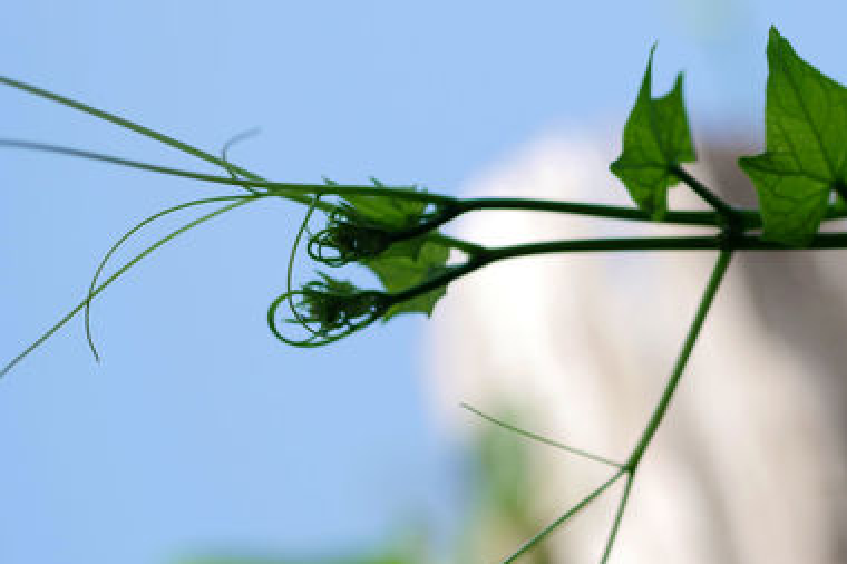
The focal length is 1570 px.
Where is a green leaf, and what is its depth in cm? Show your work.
Location: (819, 146)
Opposite edges: (803, 244), (830, 79)
Size in pixels = sqrt((830 - 803)^2 + (244 - 79)^2) = 167 px
Physical size: about 3.3 cm
Depth = focal length * physical size / size in pixels = 1570 * 3.3 / 167 = 31.0 cm
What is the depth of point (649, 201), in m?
0.328
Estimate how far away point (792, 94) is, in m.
0.307
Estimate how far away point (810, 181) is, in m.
0.314
